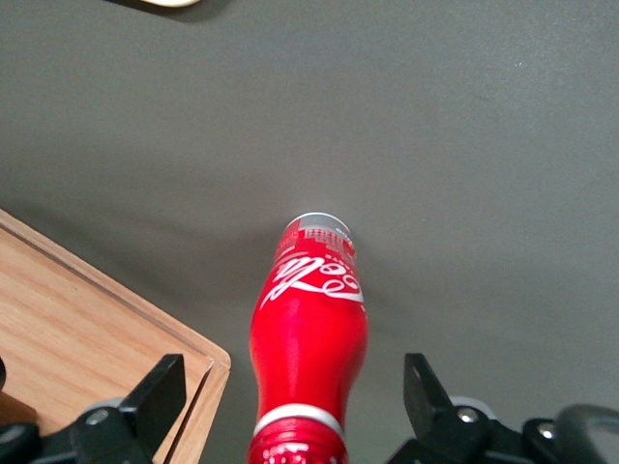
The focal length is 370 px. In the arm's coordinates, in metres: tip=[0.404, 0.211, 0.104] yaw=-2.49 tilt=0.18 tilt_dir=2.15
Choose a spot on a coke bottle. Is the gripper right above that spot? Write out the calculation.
Coke bottle: pixel (311, 333)
Where the gripper would land: (303, 255)
Error right in the picture ≈ 0.009 m
Error up in the picture ≈ 0.021 m (measured parallel to the ground, though from here the point appears below the landing spot)
Picture right, in the arm's axes = (cos(yaw), sin(yaw)) = (cos(-2.49), sin(-2.49)) = (-0.795, -0.606)
Picture up, in the arm's axes = (-sin(yaw), cos(yaw)) = (0.606, -0.795)
Move = error right × picture right + error up × picture up = 0.009 × (-0.795, -0.606) + 0.021 × (0.606, -0.795) = (0.006, -0.022) m
New position = tip + move = (0.404, 0.211) + (0.006, -0.022) = (0.410, 0.189) m
Length of the move = √(0.006² + (-0.022)²) = 0.023 m
Lined up (within 0.02 m)? 0.023 ≥ 0.02, so no
